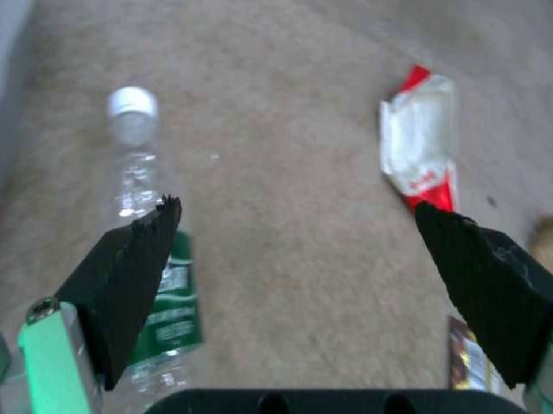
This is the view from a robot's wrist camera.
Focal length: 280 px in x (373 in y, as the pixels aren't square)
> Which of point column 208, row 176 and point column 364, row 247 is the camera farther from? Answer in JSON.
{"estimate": "point column 364, row 247"}
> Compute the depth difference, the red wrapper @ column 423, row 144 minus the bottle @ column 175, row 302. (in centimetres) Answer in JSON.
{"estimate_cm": 16.1}
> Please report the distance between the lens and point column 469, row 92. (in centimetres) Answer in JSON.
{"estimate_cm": 45.2}
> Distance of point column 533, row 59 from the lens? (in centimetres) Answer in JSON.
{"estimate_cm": 57.6}
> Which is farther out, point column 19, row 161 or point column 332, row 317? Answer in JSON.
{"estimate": "point column 332, row 317"}
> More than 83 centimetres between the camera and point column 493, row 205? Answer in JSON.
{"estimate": false}
